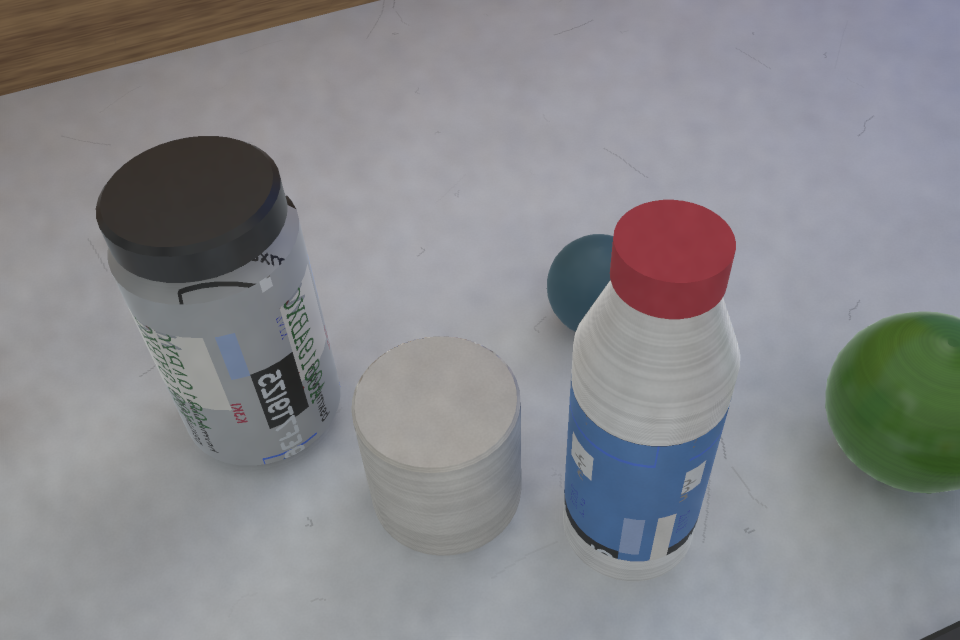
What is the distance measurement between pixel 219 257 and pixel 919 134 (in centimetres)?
37.3

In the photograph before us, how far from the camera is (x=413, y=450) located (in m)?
0.287

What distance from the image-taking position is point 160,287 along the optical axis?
279mm

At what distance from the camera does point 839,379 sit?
31.8 centimetres

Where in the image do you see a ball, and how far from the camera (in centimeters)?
[900,401], 29.7 centimeters

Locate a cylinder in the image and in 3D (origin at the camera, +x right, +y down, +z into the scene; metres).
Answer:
[440, 443], at (-0.012, 0.039, 0.288)

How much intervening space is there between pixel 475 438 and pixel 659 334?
0.268 ft

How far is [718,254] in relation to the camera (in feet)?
0.729

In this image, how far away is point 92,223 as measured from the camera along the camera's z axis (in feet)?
1.477

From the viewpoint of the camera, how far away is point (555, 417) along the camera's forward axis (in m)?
0.362

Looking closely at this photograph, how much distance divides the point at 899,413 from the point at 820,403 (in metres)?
0.065

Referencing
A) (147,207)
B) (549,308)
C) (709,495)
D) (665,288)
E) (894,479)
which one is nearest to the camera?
(665,288)

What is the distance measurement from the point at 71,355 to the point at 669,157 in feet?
0.983

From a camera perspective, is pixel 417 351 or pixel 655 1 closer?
pixel 417 351

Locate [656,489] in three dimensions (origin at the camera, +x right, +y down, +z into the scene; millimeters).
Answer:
(52, 50, 270)

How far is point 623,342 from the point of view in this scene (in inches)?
9.34

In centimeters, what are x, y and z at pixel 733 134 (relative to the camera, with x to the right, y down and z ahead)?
(13.3, -9.7, 47.8)

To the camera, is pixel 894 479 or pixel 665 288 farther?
pixel 894 479

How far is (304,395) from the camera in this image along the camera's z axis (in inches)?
13.06
